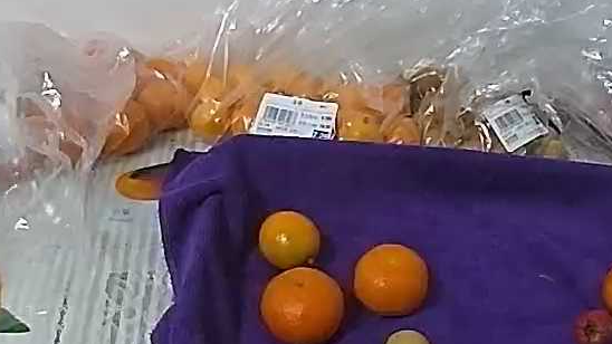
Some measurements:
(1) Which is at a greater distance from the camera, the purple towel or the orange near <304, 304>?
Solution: The purple towel.
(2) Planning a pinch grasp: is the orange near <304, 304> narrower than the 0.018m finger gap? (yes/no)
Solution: No.
